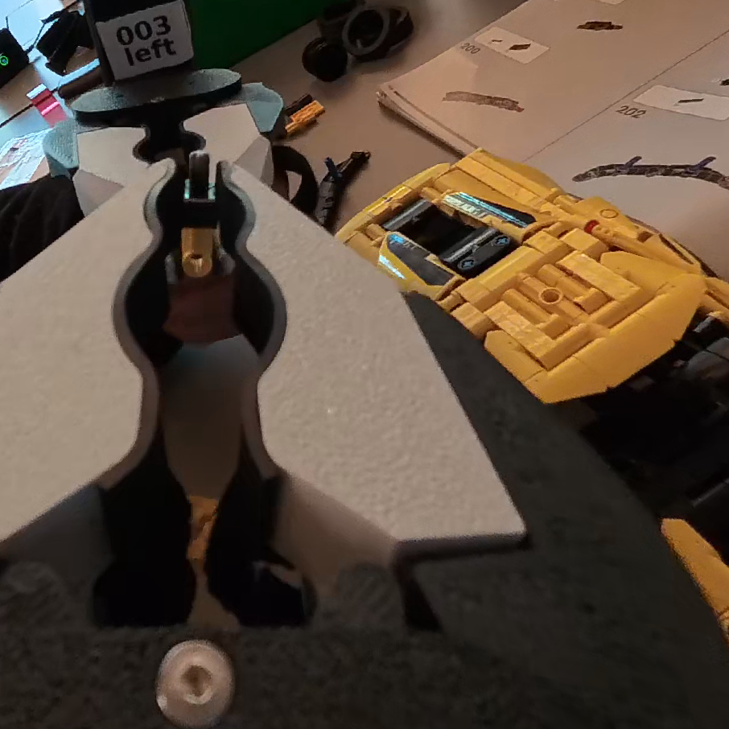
A string stretched from the spot at pixel (18, 455) to the spot at pixel (220, 228) would measure 72 millimeters.
From the camera's viewpoint, the closer of the spot at pixel (126, 606) and the spot at pixel (99, 82) is the spot at pixel (126, 606).
Out of the spot at pixel (18, 455) and the spot at pixel (617, 100), the one further from the camera is the spot at pixel (617, 100).
Seen from the camera, the spot at pixel (490, 438) lies at a depth of 82 millimeters.
The segment joining the spot at pixel (490, 438) and the spot at pixel (617, 100) has a length of 356 millimeters.
